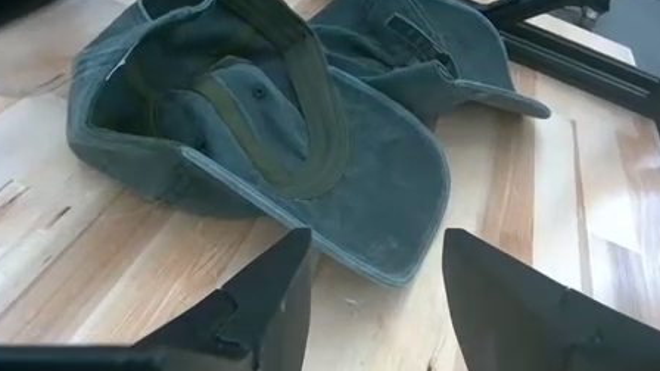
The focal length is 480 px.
| point [280, 124] depth value | 333 mm |
| distance between point [280, 124] and point [389, 39] | 163 mm |
| point [249, 62] distance from viewpoint | 345 mm |
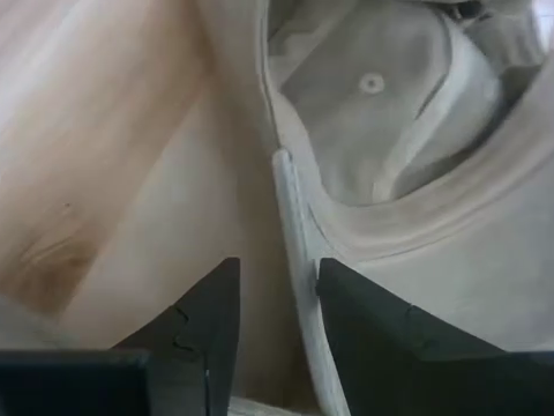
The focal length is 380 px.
| point [410, 298] depth value | 175 mm |
| distance between point [264, 139] and point [151, 186] | 42 mm |
| point [234, 274] distance from viewpoint | 93 mm |
